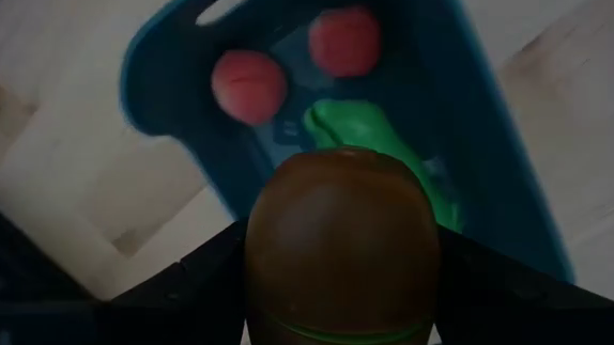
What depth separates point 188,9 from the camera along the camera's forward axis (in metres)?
0.105

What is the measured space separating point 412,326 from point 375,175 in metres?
0.035

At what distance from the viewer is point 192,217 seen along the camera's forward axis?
0.633 ft

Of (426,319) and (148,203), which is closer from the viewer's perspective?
(426,319)

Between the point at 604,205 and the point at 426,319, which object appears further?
the point at 604,205

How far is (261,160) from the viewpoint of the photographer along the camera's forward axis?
17.3 centimetres

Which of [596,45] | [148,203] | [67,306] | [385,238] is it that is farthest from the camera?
[148,203]

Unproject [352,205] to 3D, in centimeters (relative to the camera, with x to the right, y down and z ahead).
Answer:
(0.9, 0.7, 7.2)

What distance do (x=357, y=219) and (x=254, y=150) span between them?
0.355 ft

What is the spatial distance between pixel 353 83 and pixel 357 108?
0.014 meters

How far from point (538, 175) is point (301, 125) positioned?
0.371ft

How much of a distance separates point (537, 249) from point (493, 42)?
0.085 m

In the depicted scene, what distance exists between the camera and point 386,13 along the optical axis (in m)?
0.142

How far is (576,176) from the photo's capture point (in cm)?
15.9

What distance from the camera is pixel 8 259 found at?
20.2cm

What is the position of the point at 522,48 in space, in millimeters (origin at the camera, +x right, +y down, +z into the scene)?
(90, -52, 145)

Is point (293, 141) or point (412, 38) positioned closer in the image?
point (412, 38)

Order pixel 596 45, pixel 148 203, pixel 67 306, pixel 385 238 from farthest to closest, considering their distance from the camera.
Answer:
1. pixel 148 203
2. pixel 596 45
3. pixel 385 238
4. pixel 67 306

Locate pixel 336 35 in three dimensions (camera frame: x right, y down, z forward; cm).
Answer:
(1.1, -5.3, 13.4)

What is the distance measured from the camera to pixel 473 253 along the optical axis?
0.260 ft

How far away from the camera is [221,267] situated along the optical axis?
0.237 feet

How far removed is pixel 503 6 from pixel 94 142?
207mm

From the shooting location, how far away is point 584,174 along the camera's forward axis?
0.518 ft
